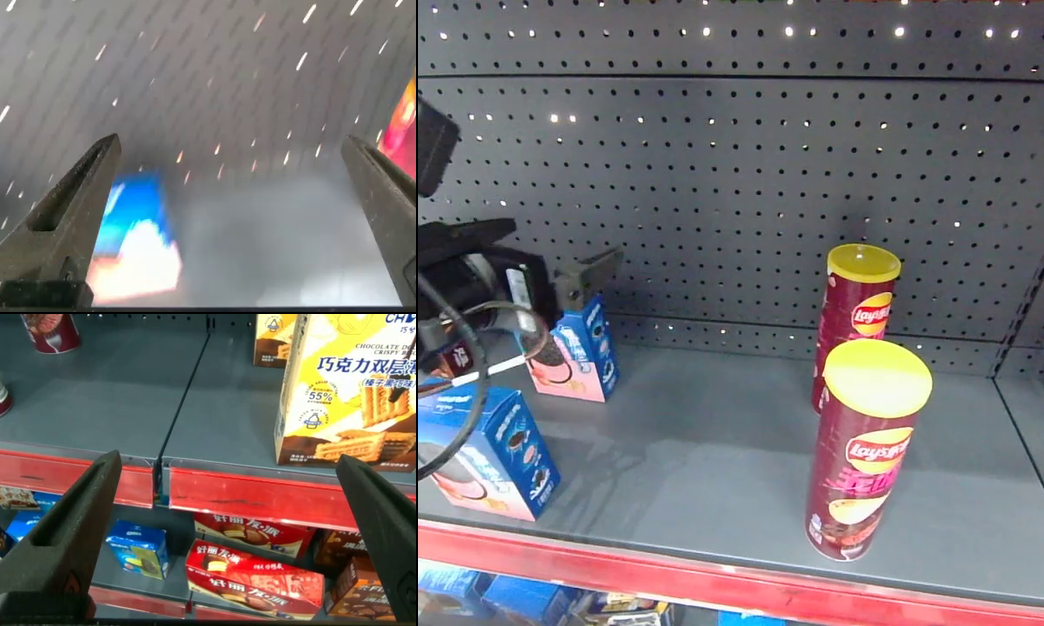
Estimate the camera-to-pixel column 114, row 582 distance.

24.1 inches

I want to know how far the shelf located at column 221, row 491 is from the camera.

10.1 inches

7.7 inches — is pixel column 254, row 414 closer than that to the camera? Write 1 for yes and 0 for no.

0

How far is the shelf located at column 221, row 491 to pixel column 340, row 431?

4.4 inches

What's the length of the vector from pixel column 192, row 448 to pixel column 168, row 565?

16.2 inches

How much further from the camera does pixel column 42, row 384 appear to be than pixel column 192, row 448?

3.1 inches

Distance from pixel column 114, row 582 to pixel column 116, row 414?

17.3 inches

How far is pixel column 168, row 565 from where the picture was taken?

24.1 inches

